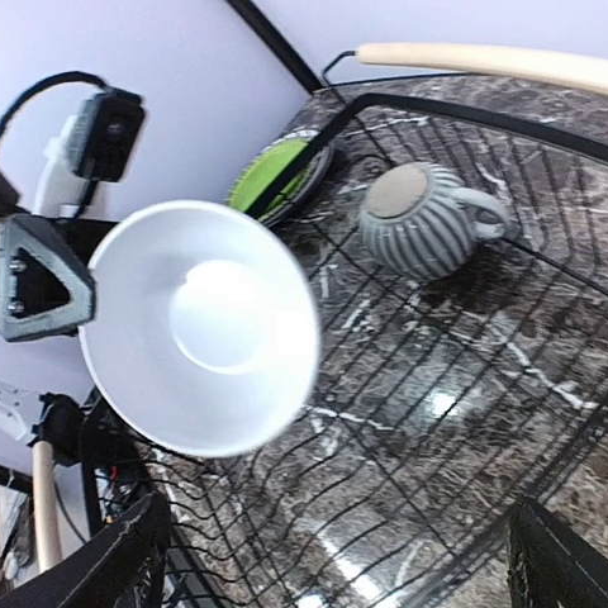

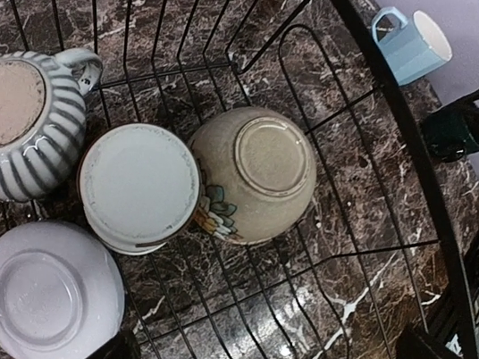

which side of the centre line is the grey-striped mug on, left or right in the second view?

Left.

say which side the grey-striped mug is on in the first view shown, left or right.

Right.

